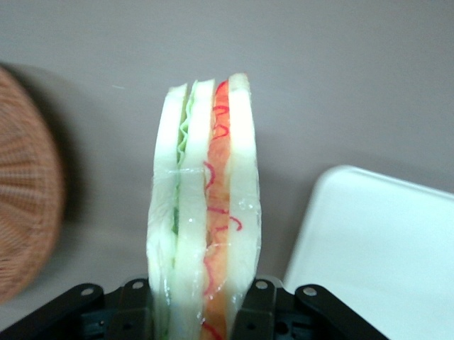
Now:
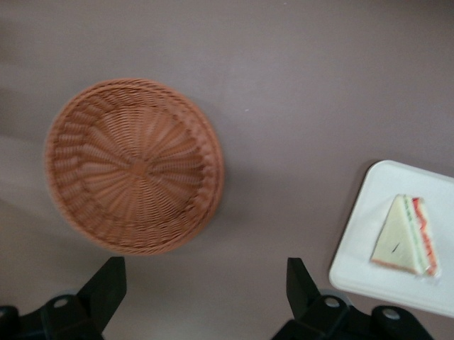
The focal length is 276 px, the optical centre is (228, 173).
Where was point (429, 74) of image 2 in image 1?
[413, 21]
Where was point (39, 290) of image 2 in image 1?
out of view
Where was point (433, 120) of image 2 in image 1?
[424, 99]
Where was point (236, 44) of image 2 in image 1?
out of view
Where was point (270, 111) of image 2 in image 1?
[153, 88]
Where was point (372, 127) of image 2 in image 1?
[321, 113]
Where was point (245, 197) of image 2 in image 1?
[124, 224]
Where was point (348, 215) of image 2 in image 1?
[290, 256]
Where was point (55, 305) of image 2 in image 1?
on the gripper
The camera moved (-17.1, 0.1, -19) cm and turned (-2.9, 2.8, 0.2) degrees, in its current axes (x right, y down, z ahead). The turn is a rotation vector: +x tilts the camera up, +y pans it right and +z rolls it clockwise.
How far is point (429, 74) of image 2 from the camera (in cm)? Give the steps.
In image 1: (413, 21)
Lens distortion: small
With the camera's turn undone = (413, 21) rotated by (2.9, -2.8, -0.2) degrees = (399, 7)
Parallax in y = 7 - 74 = -67 px
Pixels from centre = 7 - 173 = -166 px
Depth = (focal length * move down - pixels from centre * move ahead) / parallax = (276 * 0.1 - (-166) * (-19)) / (-67) = (27.6 - 3154) / (-67) = -3126.4 / (-67) = 46.7 cm
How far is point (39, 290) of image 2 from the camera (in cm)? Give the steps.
In image 1: out of view, so can't triangulate
Depth ≈ 55.1 cm
